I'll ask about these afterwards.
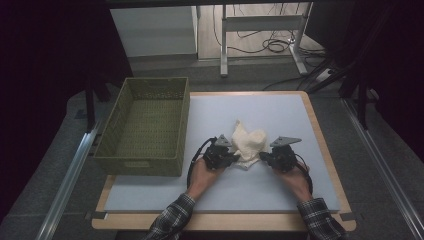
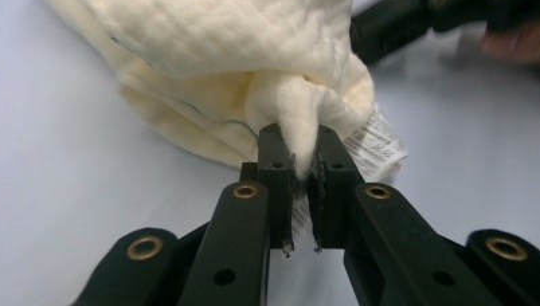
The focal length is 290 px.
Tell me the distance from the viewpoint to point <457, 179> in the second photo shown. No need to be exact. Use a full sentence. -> Relative to the camera, point <457, 179> in the second photo shown sits at a depth of 140 millimetres.
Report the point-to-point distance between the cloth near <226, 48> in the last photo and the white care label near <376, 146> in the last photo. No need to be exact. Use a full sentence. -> The straight-line distance between the cloth near <226, 48> in the last photo and the white care label near <376, 146> in the last photo is 70 millimetres.
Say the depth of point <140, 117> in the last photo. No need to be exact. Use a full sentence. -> From the lens, point <140, 117> in the last photo is about 125 millimetres away.
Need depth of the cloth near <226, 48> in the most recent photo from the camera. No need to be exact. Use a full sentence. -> The cloth near <226, 48> in the most recent photo lies at roughly 87 millimetres from the camera.
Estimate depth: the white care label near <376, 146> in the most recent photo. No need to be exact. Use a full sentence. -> Seen from the camera, the white care label near <376, 146> in the most recent photo lies at a depth of 118 millimetres.
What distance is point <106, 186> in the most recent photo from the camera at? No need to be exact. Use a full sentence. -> Seen from the camera, point <106, 186> in the most recent photo lies at a depth of 115 millimetres.
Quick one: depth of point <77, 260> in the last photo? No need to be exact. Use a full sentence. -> Measured from the camera, point <77, 260> in the last photo is 101 millimetres away.
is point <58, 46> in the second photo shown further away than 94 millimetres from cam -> Yes.
